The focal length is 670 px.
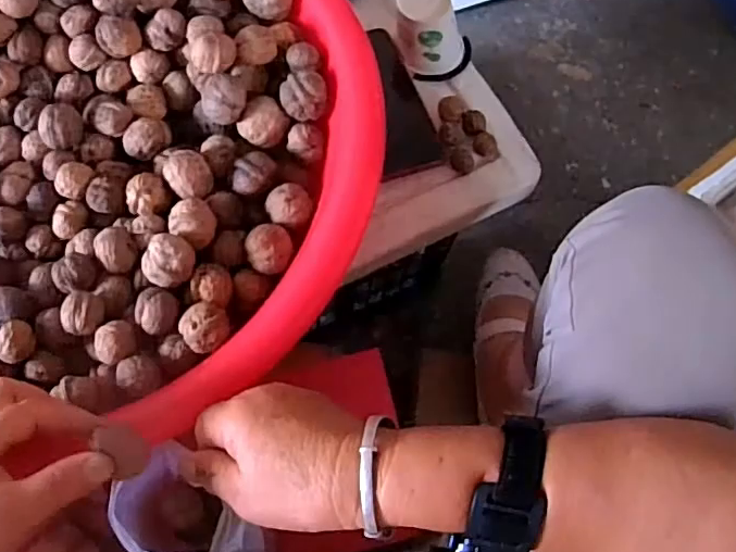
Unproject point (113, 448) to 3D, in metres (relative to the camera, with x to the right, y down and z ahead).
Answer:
(-0.133, 0.093, 0.331)

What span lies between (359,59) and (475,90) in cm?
21.9

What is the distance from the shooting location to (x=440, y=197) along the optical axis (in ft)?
2.04

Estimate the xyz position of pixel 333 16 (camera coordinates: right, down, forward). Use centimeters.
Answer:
(-1.5, -19.6, 48.8)

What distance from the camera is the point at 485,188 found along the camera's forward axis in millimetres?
626

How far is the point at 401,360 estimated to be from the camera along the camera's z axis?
0.88 m

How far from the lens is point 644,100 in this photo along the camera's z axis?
3.474 feet

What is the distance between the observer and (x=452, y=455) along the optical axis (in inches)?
12.07

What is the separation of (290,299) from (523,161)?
331 millimetres

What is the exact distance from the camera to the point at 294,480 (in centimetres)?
31.3

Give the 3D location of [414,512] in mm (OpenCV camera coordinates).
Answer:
(27, 109, 304)

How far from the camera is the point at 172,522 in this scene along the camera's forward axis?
0.45 m

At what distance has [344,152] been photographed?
1.476 feet

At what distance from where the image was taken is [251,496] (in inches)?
12.77
